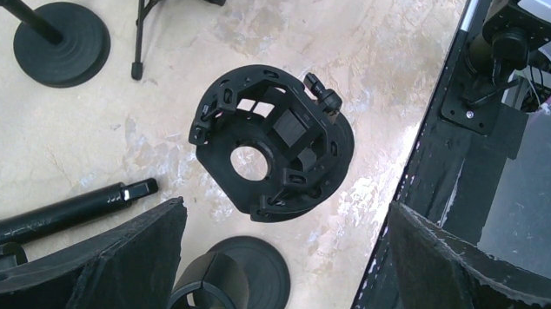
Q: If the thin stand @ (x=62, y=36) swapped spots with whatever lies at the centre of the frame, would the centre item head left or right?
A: left
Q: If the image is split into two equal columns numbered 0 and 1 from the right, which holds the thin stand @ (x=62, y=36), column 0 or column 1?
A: column 1
